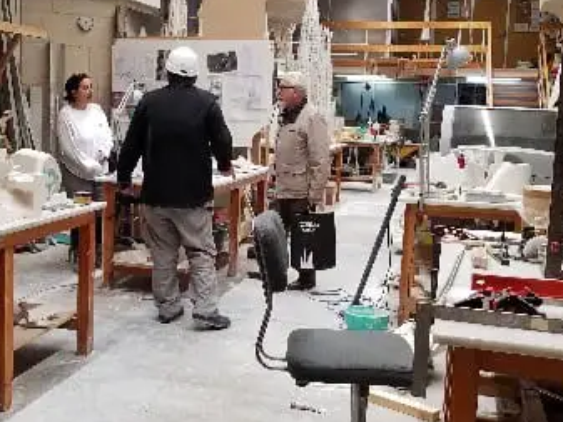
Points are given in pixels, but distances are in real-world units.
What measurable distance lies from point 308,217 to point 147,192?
1.52m

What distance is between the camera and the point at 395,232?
761 centimetres

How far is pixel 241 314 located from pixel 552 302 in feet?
10.3

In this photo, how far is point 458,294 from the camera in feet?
7.87

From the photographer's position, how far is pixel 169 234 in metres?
4.87

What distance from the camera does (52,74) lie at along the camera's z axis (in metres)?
7.14

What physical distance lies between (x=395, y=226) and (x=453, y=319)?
564 cm

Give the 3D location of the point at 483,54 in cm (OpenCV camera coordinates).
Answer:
(392, -307, 1603)

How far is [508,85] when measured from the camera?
53.7 feet

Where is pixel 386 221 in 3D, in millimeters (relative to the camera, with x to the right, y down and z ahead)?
(592, 53, 4696)

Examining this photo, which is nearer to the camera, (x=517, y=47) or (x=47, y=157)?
(x=47, y=157)

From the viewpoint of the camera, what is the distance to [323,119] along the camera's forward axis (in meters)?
6.01

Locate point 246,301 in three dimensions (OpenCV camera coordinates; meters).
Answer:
(-0.24, 0.61, 5.60)

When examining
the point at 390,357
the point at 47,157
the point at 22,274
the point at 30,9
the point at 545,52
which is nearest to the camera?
the point at 390,357

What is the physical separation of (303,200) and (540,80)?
33.0 feet

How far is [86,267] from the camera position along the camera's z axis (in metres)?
4.08

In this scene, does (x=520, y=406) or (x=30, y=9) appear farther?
(x=30, y=9)

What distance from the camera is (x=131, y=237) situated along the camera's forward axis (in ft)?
21.3

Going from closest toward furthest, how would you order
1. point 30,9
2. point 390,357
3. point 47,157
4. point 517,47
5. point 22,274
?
point 390,357
point 47,157
point 22,274
point 30,9
point 517,47

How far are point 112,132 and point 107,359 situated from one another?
3006mm

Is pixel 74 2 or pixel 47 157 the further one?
pixel 74 2

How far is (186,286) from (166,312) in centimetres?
79

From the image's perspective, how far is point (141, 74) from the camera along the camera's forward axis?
22.9 feet
